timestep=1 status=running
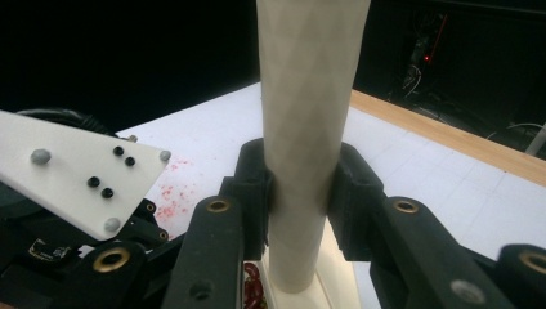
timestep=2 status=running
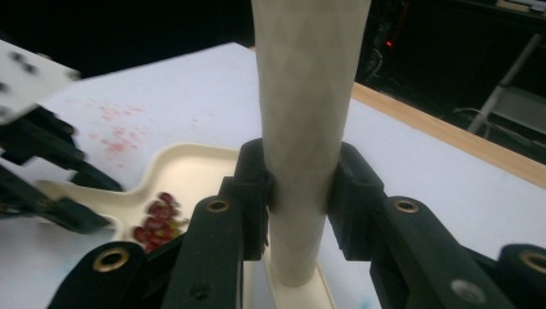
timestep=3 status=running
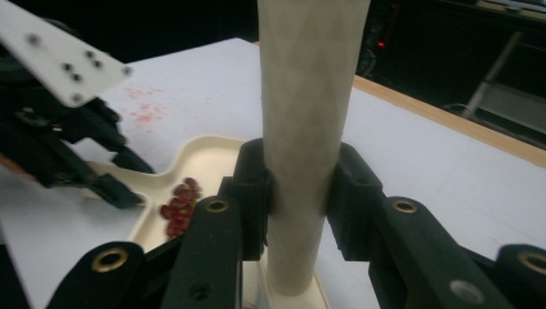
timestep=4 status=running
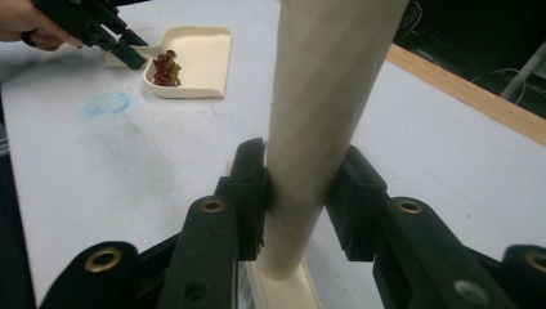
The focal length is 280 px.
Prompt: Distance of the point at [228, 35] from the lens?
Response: 46.4 centimeters

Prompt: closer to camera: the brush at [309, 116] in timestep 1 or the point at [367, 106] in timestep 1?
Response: The brush at [309, 116] in timestep 1

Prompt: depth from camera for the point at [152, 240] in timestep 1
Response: 19.0 centimeters

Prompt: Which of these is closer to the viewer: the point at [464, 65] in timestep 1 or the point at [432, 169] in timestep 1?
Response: The point at [432, 169] in timestep 1

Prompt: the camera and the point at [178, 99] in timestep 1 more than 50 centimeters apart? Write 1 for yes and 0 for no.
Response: 1

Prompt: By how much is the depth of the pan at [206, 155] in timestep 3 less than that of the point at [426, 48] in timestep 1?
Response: 132.0 centimeters

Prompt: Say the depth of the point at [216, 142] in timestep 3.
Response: 32.3 centimeters

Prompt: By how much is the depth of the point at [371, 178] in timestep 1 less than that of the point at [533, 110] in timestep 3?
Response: 122.7 centimeters

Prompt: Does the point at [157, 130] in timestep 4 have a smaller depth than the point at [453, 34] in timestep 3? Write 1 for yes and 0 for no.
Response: 1

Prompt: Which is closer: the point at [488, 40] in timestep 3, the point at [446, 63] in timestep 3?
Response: The point at [488, 40] in timestep 3

